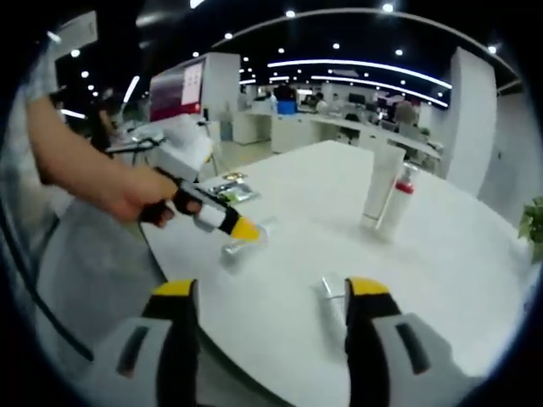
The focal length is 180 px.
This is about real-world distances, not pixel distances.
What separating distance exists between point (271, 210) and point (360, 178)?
37.5 centimetres

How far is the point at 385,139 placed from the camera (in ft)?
6.000

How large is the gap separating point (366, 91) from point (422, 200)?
5.295m

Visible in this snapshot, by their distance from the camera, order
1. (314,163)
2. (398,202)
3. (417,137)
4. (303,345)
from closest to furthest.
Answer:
(303,345) < (398,202) < (314,163) < (417,137)

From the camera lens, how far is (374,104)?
3.850 meters

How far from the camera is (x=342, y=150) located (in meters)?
0.899

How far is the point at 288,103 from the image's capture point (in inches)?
109.45

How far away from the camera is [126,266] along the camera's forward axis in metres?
0.231

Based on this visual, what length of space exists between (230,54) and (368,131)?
3.989 m

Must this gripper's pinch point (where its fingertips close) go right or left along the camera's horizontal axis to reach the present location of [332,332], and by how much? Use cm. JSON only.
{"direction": "right", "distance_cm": 6.5}

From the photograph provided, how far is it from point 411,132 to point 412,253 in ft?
11.355

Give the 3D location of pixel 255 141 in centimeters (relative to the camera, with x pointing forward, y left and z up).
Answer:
(381.1, 36.2, 136.9)

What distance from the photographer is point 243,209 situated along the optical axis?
40.3cm

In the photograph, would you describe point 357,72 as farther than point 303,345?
Yes

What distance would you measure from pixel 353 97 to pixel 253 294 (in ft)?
18.283

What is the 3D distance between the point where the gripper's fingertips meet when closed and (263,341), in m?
0.120

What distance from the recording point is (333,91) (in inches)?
176.28

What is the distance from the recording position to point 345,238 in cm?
32.2

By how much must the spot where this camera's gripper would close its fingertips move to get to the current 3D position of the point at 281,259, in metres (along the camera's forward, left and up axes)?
(0.154, -0.004, -0.040)

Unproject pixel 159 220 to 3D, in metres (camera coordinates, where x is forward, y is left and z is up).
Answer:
(0.213, 0.157, -0.026)

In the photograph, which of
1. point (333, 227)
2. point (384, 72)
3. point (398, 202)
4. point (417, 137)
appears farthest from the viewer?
point (384, 72)

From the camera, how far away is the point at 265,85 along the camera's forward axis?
466.0 centimetres

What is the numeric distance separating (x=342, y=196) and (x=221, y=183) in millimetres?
352

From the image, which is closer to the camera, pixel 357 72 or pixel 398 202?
pixel 398 202

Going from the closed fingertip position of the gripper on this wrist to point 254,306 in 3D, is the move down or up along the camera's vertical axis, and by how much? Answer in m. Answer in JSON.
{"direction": "down", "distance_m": 0.085}

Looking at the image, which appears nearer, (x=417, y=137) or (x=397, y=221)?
(x=397, y=221)

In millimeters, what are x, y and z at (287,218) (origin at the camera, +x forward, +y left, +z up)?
(379, -33, -35)
